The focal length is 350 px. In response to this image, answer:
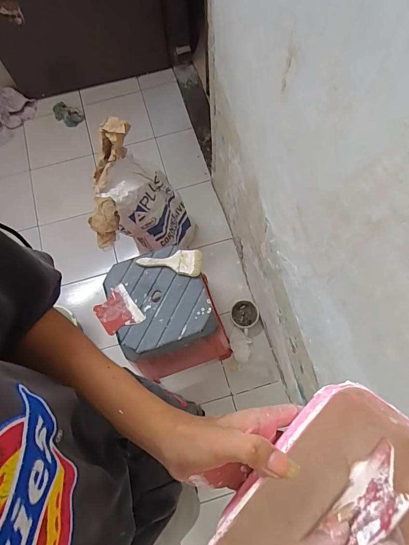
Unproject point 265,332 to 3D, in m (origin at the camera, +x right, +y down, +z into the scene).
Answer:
(0.234, 0.232, 1.371)

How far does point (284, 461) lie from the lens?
10.17 inches

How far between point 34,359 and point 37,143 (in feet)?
5.370

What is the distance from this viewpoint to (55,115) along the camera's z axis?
1.724 metres

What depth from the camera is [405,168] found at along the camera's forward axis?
0.350 metres

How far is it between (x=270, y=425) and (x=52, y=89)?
196.6 cm

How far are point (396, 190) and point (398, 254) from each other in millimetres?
76

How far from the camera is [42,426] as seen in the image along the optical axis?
0.238 metres

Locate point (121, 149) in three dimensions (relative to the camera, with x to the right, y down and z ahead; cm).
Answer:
(-26.0, -38.4, 110.9)

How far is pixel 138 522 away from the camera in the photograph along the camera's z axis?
39.1cm

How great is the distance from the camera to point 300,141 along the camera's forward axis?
1.899ft

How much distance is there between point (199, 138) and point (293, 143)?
1238 millimetres

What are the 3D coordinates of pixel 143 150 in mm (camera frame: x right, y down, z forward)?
(-298, -591, 1720)

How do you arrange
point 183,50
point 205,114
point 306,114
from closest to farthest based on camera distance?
point 306,114
point 205,114
point 183,50

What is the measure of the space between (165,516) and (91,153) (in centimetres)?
161.5

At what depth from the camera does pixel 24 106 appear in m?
1.691

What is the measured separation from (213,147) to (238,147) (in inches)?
14.83

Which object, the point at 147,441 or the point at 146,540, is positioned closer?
the point at 147,441

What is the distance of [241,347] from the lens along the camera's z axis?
1368 millimetres

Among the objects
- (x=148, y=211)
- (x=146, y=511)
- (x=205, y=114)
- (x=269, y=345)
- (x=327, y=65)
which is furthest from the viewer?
(x=205, y=114)

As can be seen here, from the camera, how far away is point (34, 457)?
0.219 metres

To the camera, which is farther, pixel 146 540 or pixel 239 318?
pixel 239 318

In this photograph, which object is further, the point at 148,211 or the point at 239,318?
the point at 239,318
